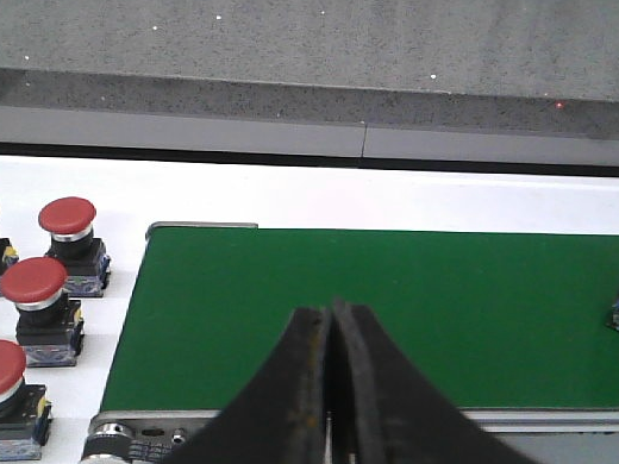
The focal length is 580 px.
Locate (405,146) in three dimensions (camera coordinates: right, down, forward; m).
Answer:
(0.101, -0.090, 0.610)

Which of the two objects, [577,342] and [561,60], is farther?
[561,60]

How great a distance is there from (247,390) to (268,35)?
1.975 ft

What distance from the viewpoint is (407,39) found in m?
0.65

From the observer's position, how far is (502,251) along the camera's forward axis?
42.5 centimetres

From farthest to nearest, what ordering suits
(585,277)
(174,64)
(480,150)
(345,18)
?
(345,18)
(480,150)
(174,64)
(585,277)

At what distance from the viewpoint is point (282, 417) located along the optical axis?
7.5 centimetres

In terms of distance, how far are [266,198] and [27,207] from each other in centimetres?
21.5

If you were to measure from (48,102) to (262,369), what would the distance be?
0.56 metres

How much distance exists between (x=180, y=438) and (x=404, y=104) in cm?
37.8

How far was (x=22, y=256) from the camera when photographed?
49.5cm

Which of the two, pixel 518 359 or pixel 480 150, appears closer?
pixel 518 359

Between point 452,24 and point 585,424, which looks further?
point 452,24

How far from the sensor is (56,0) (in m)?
0.67

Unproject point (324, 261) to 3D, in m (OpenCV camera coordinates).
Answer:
(0.011, 0.020, 0.410)

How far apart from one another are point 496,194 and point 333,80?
0.20m

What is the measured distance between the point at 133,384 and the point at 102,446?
3.8 centimetres

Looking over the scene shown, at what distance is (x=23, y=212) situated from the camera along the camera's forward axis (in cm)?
53.7

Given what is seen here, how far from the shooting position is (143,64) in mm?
560

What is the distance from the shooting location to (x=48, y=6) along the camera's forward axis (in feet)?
2.15

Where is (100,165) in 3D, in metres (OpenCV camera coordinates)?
(-0.210, -0.067, 0.596)

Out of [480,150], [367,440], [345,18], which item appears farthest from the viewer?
[345,18]

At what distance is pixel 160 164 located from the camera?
0.60 meters
